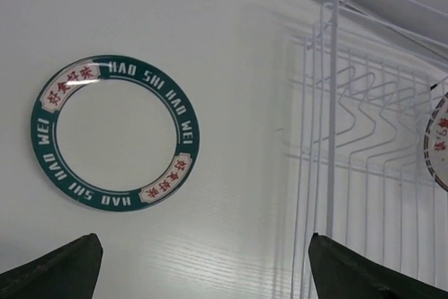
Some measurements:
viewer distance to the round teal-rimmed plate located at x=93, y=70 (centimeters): 40.3
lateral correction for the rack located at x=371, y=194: right
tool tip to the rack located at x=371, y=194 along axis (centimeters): 24.7
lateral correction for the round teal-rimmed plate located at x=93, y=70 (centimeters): 13.6 left
